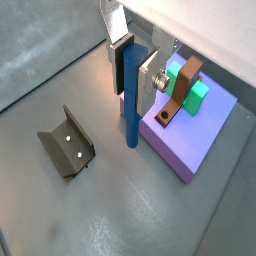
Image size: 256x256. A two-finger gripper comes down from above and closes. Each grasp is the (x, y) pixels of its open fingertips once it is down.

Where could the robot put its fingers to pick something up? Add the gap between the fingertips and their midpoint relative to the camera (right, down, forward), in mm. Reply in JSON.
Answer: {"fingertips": [[174, 76], [207, 101]], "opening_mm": 87, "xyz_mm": [155, -70, 370]}

